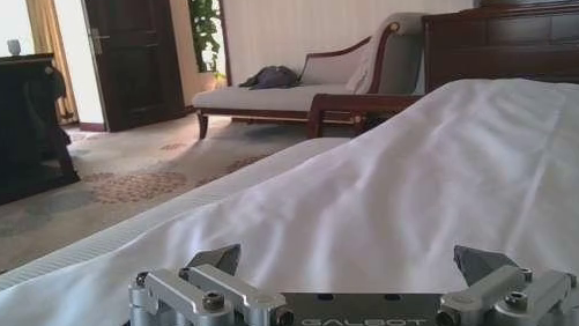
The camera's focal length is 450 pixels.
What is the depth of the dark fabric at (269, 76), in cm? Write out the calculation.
Real span ≈ 44.7 cm
Endpoints: (248, 78), (297, 75)
Span in the image = √((297 − 248)² + (78 − 75)²) = 49 px
Depth = focal length × real span / span in the image = 450 × 44.7 / 49 = 410.5 cm
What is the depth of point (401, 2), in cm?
348.3
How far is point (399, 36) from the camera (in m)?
2.89
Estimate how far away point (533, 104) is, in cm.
94.8
